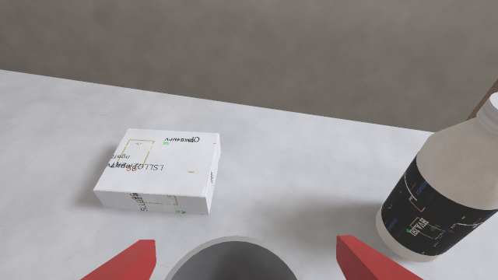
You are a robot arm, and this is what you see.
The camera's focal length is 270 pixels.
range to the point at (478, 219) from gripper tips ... 6.6 inches.
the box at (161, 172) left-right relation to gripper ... Left.
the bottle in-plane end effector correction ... Right 5.1 inches, up 0.2 inches.
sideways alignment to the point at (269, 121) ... Right 1.3 inches.
